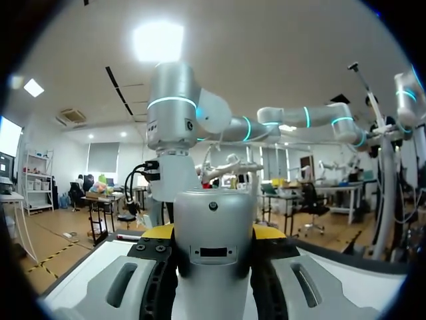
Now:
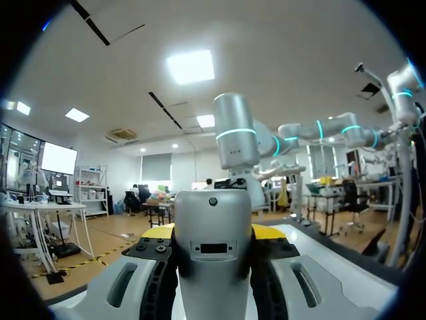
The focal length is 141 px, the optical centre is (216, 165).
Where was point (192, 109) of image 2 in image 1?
[145, 93]
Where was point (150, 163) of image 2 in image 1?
[97, 152]
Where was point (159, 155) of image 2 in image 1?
[107, 144]
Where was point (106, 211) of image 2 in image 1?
[51, 204]
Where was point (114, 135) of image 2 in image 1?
[64, 116]
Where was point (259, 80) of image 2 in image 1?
[225, 70]
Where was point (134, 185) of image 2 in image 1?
[80, 176]
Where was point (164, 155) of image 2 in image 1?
[111, 143]
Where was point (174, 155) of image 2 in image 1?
[122, 144]
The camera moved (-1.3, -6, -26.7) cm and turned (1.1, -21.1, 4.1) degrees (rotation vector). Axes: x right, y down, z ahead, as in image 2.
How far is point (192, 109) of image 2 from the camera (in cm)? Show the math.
Match in image 1: (145, 93)
Lens distortion: too large to triangulate
Depth ≈ 288.4 cm
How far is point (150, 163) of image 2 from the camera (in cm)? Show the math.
Match in image 1: (97, 152)
Lens distortion: too large to triangulate
Depth ≈ 514.9 cm
